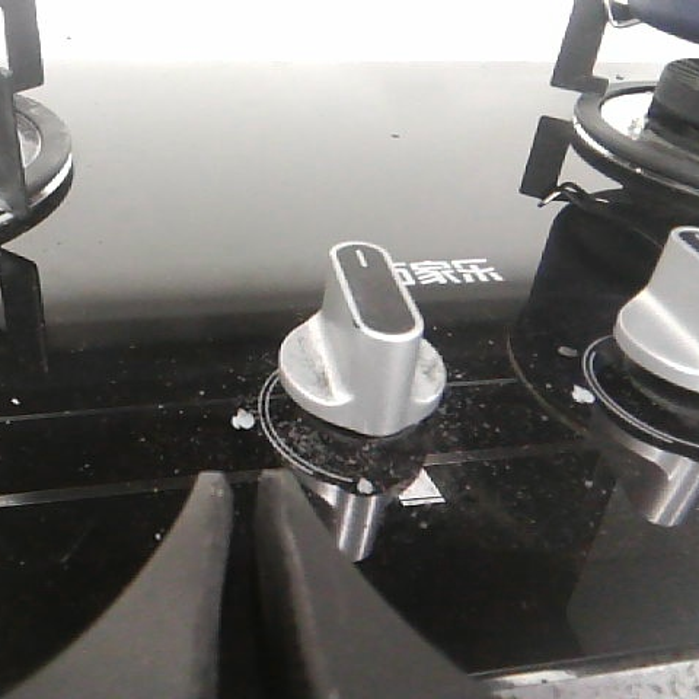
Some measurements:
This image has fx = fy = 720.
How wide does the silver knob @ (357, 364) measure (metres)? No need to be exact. 0.04 m
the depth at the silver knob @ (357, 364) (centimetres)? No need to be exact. 17 cm
